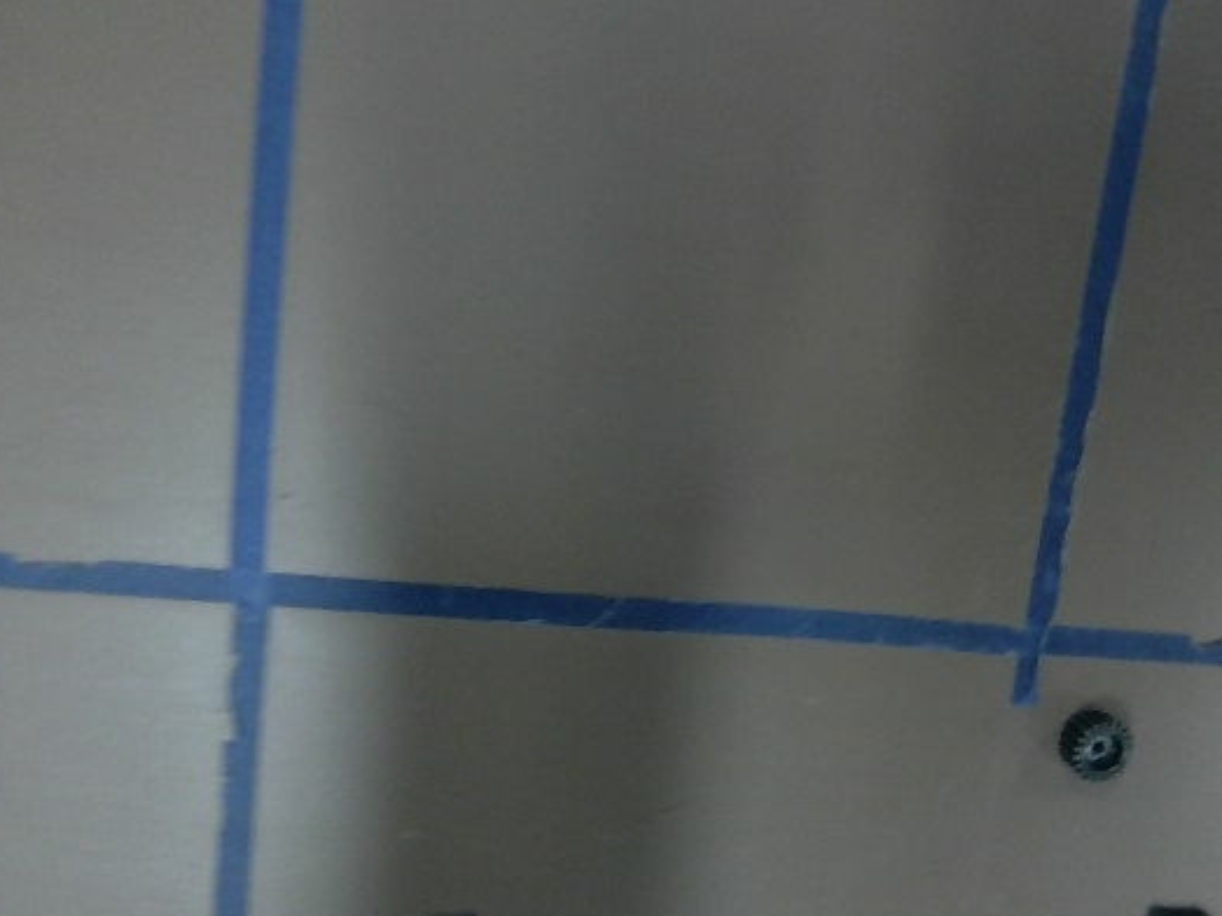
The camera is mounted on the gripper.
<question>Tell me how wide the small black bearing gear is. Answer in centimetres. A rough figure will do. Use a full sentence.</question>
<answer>The small black bearing gear has a width of 3 centimetres.</answer>
